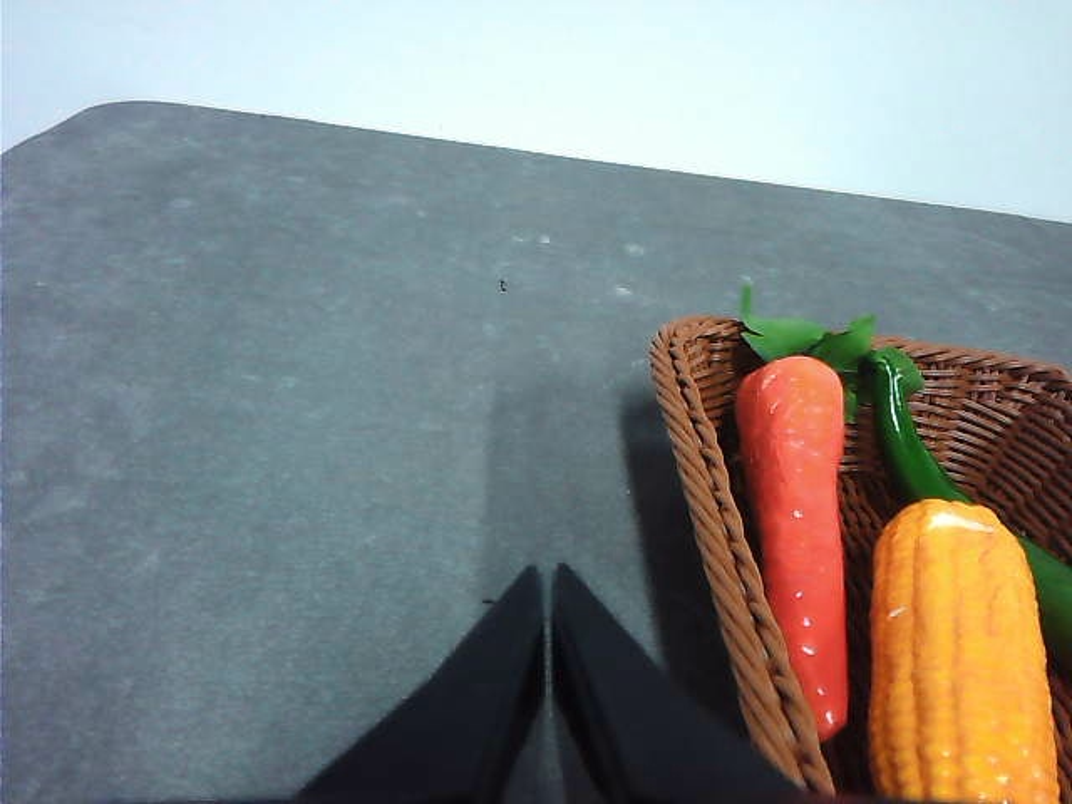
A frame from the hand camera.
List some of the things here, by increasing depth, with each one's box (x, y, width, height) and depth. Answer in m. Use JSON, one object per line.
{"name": "yellow corn", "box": [869, 499, 190, 305], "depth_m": 0.192}
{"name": "red carrot", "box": [735, 355, 113, 384], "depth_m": 0.283}
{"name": "green chili pepper", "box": [864, 347, 208, 325], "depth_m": 0.321}
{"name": "brown wicker basket", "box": [650, 317, 422, 487], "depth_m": 0.349}

